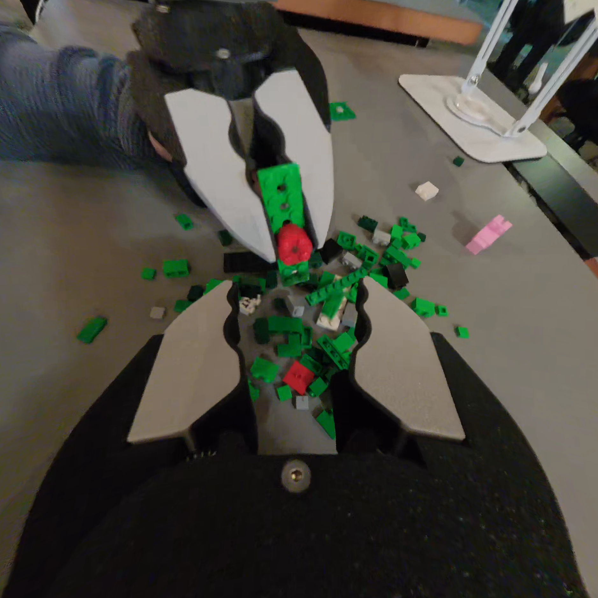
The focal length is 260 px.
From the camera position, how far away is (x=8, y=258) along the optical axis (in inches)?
6.90

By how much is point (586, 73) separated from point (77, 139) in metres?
3.064

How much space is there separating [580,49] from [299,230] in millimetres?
446

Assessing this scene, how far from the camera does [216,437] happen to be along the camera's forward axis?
68mm

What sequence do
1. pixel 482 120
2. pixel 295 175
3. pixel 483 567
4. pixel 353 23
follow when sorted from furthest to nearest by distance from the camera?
pixel 353 23
pixel 482 120
pixel 295 175
pixel 483 567

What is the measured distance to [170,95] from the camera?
0.393 ft

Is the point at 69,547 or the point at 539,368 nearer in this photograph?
the point at 69,547

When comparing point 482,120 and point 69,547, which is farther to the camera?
point 482,120

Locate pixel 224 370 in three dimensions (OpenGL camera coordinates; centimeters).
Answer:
(-2.2, -2.1, -7.6)

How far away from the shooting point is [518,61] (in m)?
1.819

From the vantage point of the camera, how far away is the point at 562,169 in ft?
1.246

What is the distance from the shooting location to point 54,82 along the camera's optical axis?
6.87 inches

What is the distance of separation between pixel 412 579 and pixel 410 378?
0.141ft

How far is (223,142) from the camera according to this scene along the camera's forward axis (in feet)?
0.377

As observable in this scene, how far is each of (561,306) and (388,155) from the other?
244 millimetres

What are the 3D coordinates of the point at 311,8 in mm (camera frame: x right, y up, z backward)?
(21, 502, -443)

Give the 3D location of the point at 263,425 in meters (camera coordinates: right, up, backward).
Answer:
(-0.021, -0.076, -0.155)

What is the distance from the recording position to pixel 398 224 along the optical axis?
0.261 meters

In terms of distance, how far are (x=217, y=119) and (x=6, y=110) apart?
0.598 feet

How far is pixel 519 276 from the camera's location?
25.5 cm

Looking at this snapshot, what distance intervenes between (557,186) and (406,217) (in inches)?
10.76

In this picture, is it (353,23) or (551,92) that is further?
(353,23)

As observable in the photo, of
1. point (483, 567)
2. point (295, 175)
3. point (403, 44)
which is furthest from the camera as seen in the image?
point (403, 44)
